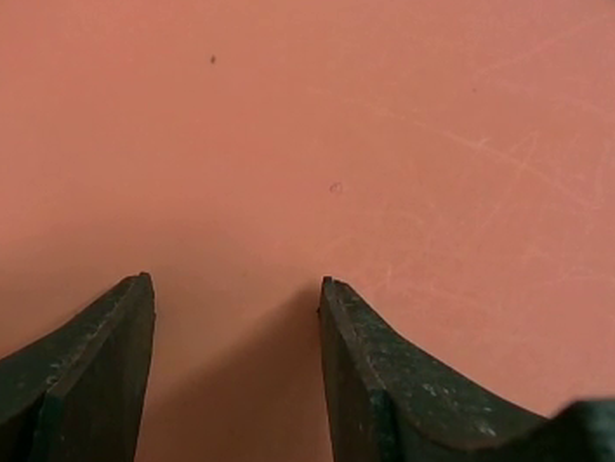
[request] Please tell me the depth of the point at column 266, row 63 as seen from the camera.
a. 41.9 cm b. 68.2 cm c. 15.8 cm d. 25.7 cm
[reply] c. 15.8 cm
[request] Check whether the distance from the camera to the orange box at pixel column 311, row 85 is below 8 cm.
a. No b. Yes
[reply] a. No
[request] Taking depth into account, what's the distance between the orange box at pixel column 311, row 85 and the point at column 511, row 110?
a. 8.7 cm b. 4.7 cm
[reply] b. 4.7 cm
